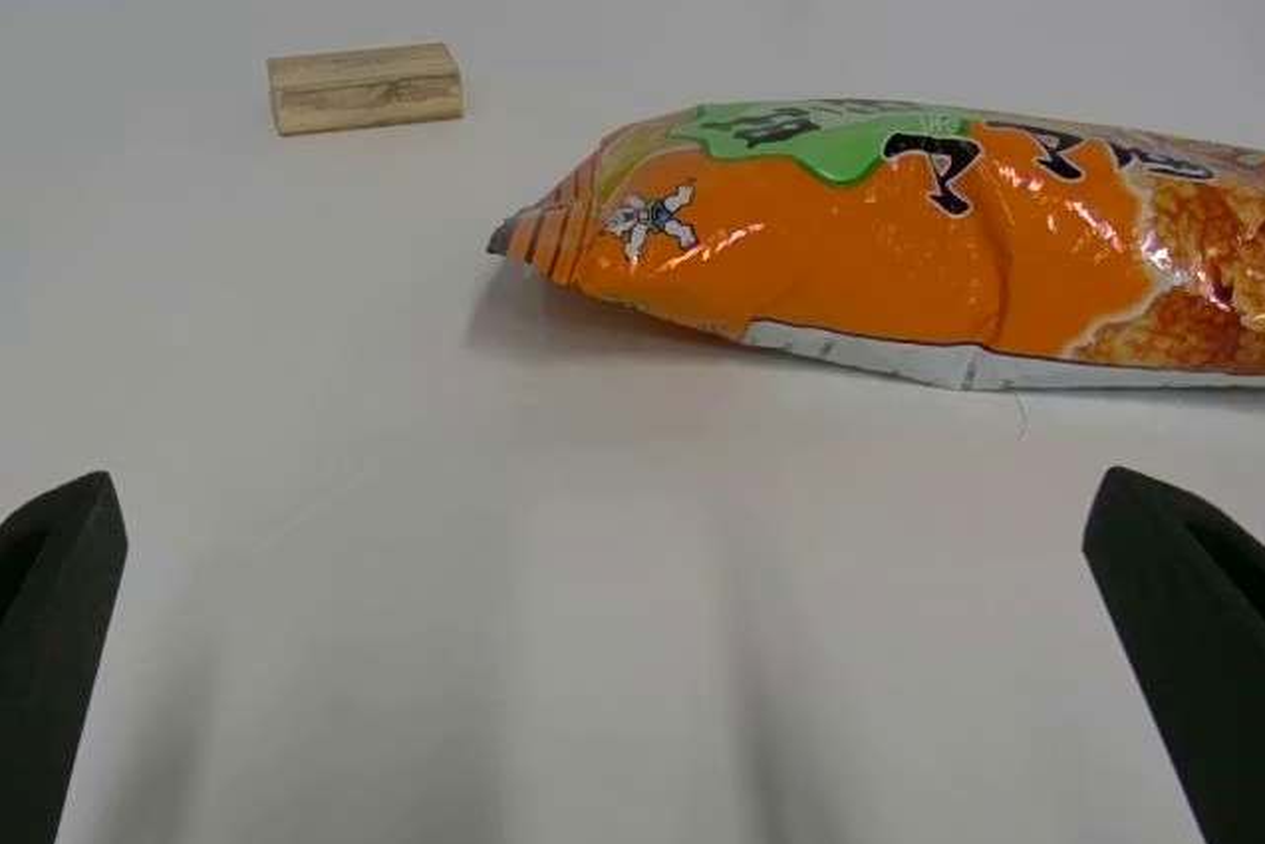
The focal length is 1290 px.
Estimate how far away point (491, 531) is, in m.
0.27
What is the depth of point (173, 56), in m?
0.47
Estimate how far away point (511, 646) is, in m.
0.24
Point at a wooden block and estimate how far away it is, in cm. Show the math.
Position in the image: (396, 82)
Edges: (270, 97), (460, 79)
Apparent span = sqrt((460 - 270)**2 + (97 - 79)**2) = 191 px
Real span ~ 6.1 cm
Distance = focal length * real span / apparent span = 1290 * 6.1 / 191 = 41.2 cm
